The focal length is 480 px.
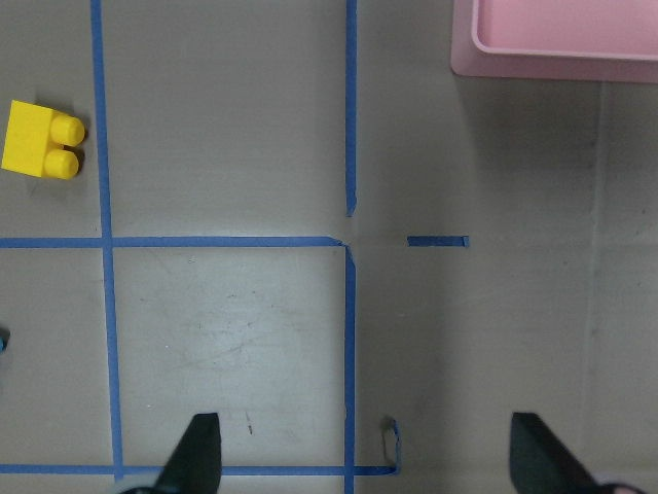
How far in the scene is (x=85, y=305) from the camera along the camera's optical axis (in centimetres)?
47.5

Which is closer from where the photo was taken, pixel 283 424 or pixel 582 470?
pixel 582 470

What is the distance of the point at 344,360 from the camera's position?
0.480 meters

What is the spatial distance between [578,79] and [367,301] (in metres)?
0.290

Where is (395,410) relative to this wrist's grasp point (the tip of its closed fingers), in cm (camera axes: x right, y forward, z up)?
(5.1, 32.6, -10.9)

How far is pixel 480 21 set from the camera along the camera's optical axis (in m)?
0.444

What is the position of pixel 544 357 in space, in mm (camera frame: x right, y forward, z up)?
(213, 481, -113)

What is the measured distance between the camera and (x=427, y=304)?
474 mm

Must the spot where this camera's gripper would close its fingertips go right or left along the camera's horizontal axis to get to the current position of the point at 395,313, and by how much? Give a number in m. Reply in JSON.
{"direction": "right", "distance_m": 0.050}

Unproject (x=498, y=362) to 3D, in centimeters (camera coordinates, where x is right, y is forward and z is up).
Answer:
(16.7, 48.1, -11.8)

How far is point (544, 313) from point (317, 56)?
0.336 metres

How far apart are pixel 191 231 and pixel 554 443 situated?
1.316 feet

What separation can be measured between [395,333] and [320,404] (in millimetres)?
106

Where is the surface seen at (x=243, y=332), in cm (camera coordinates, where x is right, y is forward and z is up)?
(-9.1, 47.7, -8.7)

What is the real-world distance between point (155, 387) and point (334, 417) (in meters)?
0.185

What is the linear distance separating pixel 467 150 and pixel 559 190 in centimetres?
9.9

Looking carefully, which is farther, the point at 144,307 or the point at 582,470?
the point at 144,307

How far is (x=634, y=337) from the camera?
0.479 meters

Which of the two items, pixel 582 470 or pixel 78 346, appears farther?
pixel 78 346

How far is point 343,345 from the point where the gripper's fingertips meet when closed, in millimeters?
320

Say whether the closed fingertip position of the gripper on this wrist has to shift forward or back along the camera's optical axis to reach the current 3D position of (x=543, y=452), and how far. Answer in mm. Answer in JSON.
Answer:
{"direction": "back", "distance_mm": 38}

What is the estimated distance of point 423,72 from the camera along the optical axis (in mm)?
450

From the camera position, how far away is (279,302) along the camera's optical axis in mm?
474

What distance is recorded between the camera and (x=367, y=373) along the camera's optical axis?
48.2cm

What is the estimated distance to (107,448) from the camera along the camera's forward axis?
1.610 ft
